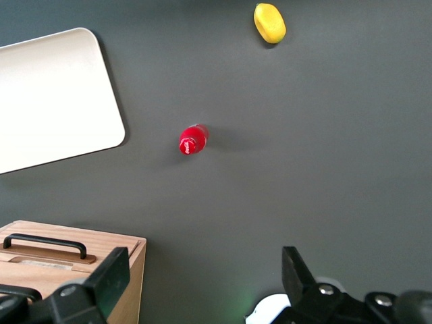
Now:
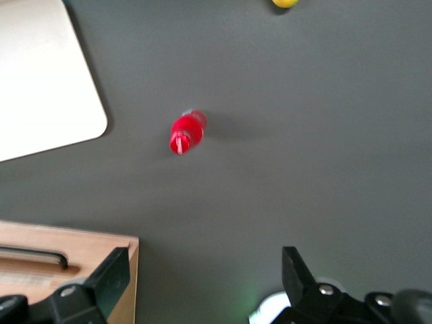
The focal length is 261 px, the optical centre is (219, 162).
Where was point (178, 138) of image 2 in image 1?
[186, 141]
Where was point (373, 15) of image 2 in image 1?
[345, 50]
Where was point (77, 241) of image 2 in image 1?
[93, 238]
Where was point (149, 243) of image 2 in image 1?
[155, 243]
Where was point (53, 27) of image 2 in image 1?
[87, 57]
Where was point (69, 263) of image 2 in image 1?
[87, 253]
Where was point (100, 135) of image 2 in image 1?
[118, 144]
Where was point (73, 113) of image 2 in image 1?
[97, 126]
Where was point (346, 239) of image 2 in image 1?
[333, 242]
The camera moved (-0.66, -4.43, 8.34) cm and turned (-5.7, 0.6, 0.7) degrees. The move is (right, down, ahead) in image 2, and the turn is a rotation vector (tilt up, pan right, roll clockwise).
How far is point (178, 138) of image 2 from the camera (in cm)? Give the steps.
Same point in image 1: (186, 141)
Lens distortion: small
Corrected for the turn = (186, 141) rotated by (5.7, -0.6, -0.7) degrees = (182, 115)
Parallax in y = 115 - 138 = -23 px
Pixels from centre = 115 - 162 = -47 px
Depth = (focal length × move down - pixels from centre × move ahead) / parallax = (261 × (-4.43) - (-47) × 8.34) / (-23) = (-1156.23 - (-391.98)) / (-23) = -764.25 / (-23) = 33.2 cm
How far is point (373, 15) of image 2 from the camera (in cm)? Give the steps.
Same point in image 1: (345, 50)
Lens distortion: small
Corrected for the turn = (345, 50) rotated by (5.7, -0.6, -0.7) degrees = (346, 17)
Parallax in x = 346 - 373 = -27 px
Pixels from centre = 346 - 219 = 127 px
Depth = (focal length × move right - pixels from centre × move ahead) / parallax = (261 × (-0.66) - 127 × 8.34) / (-27) = (-172.26 - 1059.18) / (-27) = -1231.44 / (-27) = 45.6 cm
